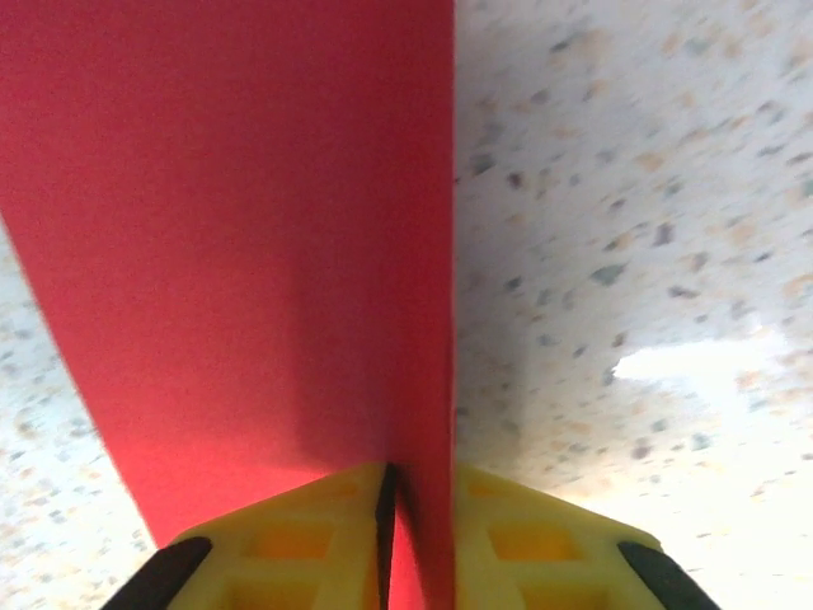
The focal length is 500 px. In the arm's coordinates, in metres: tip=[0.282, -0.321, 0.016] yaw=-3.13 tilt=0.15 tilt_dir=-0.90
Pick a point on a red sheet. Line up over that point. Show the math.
Red sheet: at (226, 170)
Going straight down, the gripper lands at: (413, 486)
Error right in the image ≈ -0.031 m
Error up in the image ≈ 0.057 m
Image right, in the arm's axes = (cos(yaw), sin(yaw)) = (cos(-3.13), sin(-3.13)) = (-1.000, -0.012)
Image up, in the arm's axes = (-sin(yaw), cos(yaw)) = (0.012, -1.000)
Move = error right × image right + error up × image up = -0.031 × (-1.000, -0.012) + 0.057 × (0.012, -1.000) = (0.032, -0.057) m
New position = tip + move = (0.282, -0.321) + (0.032, -0.057) = (0.314, -0.378) m
Distance to move = √(0.032² + (-0.057)²) = 0.065 m
Lined up already (within 0.02 m)? 0.065 ≥ 0.02, so no
